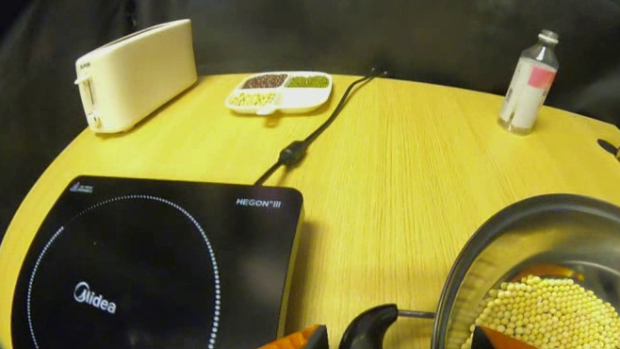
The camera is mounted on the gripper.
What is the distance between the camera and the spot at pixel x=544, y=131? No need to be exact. The camera is 15 in from the spot at pixel x=544, y=131.
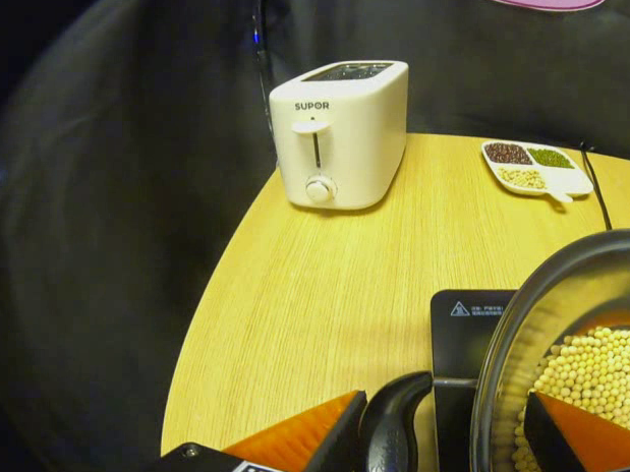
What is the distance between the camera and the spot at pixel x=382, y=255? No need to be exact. The camera is 13 in from the spot at pixel x=382, y=255.
